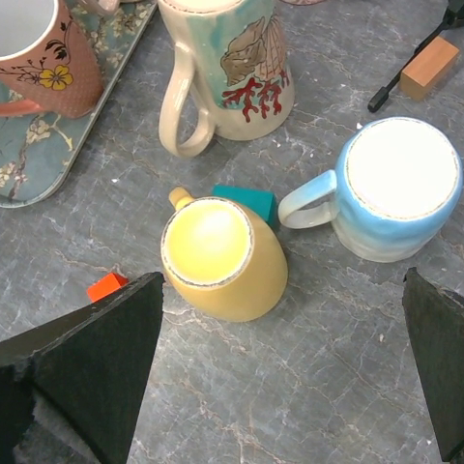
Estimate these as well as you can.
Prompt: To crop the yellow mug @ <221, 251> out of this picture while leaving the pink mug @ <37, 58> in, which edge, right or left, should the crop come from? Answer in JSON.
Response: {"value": "right"}

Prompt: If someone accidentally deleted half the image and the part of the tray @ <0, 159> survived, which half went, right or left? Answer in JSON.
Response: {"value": "right"}

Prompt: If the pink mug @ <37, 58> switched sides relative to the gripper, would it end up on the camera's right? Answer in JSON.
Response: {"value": "yes"}

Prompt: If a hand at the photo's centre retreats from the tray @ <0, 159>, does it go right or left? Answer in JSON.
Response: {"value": "right"}

